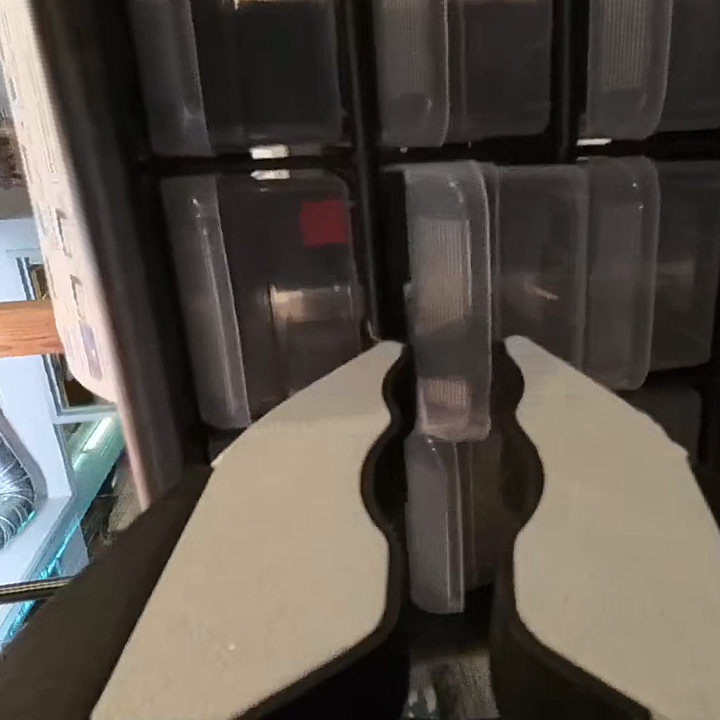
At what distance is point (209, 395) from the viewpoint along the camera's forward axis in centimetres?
15.9

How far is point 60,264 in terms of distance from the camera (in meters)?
0.514

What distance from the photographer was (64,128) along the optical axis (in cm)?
14.0

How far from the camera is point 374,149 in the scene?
0.153 meters

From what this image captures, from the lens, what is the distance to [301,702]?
64 millimetres

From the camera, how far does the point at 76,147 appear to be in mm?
140

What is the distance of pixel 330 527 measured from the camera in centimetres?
8.4

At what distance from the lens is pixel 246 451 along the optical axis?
0.098 metres

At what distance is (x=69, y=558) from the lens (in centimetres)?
453.8
